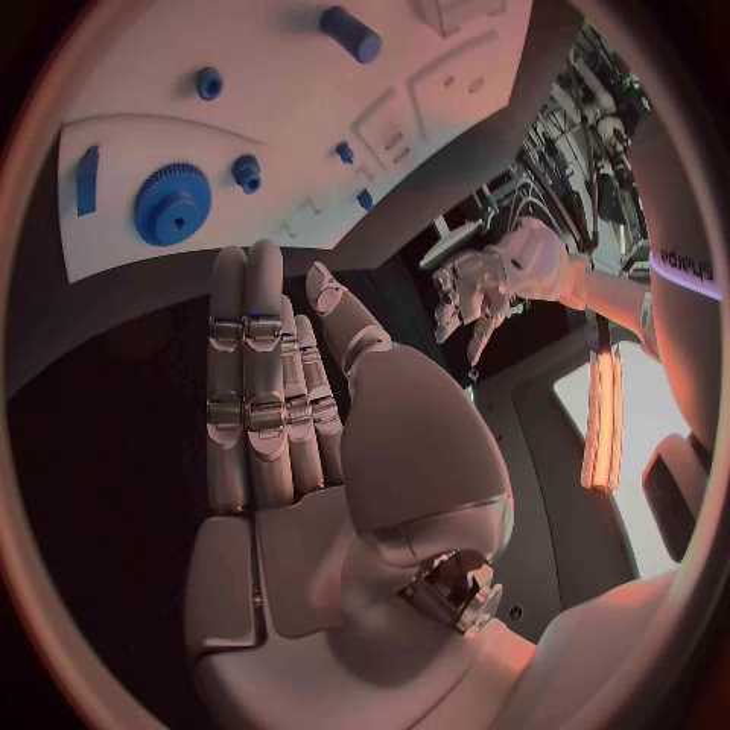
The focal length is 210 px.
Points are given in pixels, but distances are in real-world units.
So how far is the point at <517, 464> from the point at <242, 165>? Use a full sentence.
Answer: The segment joining the point at <517, 464> and the point at <242, 165> has a length of 2.13 meters.
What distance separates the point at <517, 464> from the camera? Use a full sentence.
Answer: The camera sees the point at <517, 464> at a depth of 1.40 meters.
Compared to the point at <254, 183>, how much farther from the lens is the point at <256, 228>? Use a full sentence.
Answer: How much farther the point at <256, 228> is than the point at <254, 183> from the camera: 0.08 meters.
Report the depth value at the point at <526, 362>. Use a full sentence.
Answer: From where the picture was taken, the point at <526, 362> is about 2.32 meters away.
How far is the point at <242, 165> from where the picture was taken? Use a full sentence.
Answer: Looking through the camera, the point at <242, 165> is about 0.11 meters away.
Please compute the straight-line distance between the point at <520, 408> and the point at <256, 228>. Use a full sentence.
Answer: The vector from the point at <520, 408> to the point at <256, 228> has a length of 2.59 meters.
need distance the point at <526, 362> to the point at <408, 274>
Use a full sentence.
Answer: The distance separating the point at <526, 362> and the point at <408, 274> is roughly 1.97 meters.
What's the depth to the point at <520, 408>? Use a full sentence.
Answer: The distance from the camera to the point at <520, 408> comes out to 1.85 meters.
